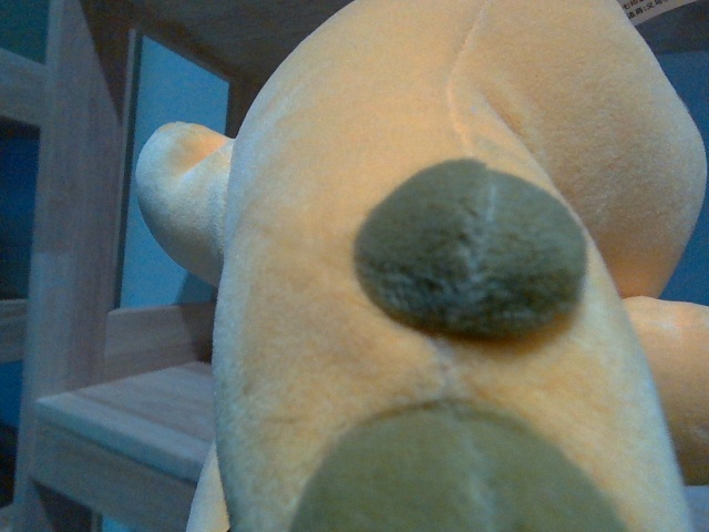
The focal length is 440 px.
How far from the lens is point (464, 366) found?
2.64 inches

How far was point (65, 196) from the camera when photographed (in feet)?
1.291

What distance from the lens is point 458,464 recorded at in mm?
60

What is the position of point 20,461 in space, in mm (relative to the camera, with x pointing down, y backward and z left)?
(179, -410, 314)

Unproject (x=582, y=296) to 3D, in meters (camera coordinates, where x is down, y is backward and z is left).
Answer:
(0.004, -0.072, -0.037)

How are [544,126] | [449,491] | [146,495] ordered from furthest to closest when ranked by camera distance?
1. [146,495]
2. [544,126]
3. [449,491]

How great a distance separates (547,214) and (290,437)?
5.4cm

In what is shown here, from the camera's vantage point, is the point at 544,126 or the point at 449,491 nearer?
the point at 449,491

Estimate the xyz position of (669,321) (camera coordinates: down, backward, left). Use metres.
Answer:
(0.011, -0.091, -0.065)

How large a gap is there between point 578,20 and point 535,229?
2.08 inches

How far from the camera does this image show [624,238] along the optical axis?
97 millimetres

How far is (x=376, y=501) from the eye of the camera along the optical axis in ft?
0.199

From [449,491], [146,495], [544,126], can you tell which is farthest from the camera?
[146,495]

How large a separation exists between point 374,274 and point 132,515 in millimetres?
401

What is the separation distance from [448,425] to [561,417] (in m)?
0.018

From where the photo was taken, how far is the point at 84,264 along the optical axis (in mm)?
415

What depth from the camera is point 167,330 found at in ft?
1.684

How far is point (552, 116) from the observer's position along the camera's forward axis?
8.8 centimetres

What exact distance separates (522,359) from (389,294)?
0.91 inches

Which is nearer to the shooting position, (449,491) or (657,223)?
(449,491)

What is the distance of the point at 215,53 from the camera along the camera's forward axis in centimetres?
51.9

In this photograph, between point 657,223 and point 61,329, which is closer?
point 657,223
